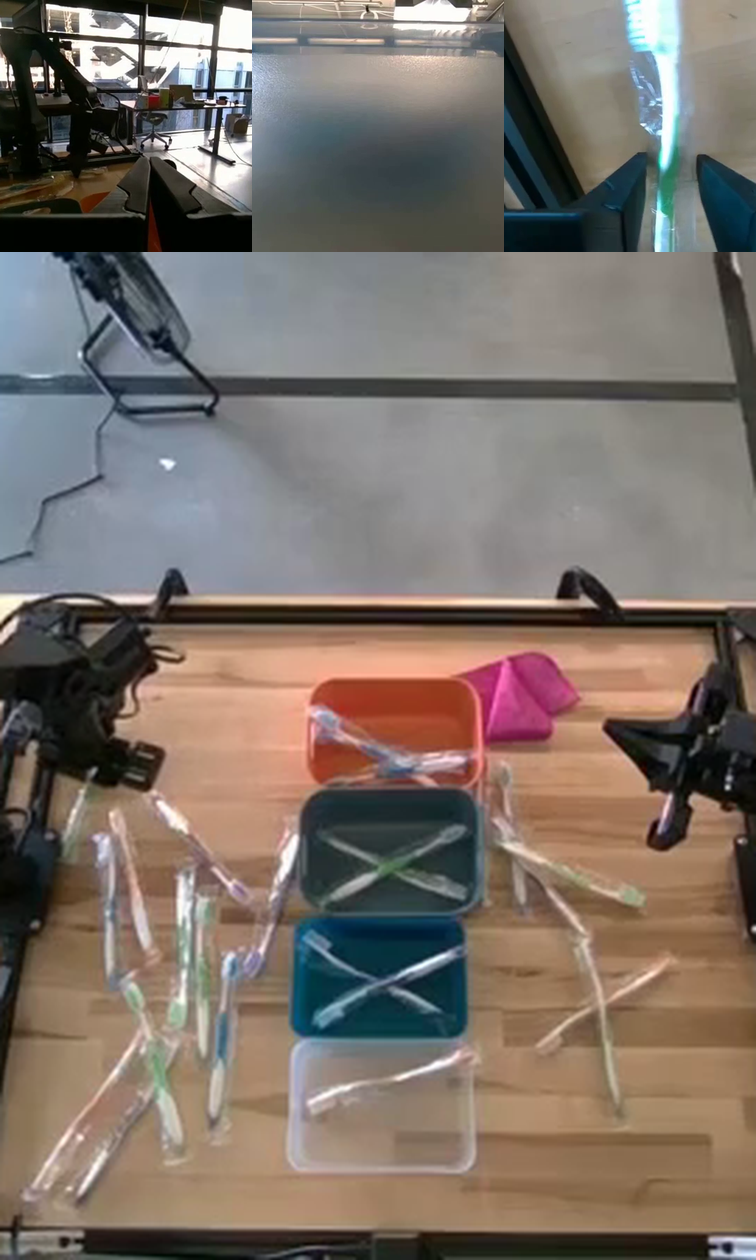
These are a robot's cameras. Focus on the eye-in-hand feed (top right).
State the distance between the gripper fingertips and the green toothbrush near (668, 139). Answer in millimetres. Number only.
23
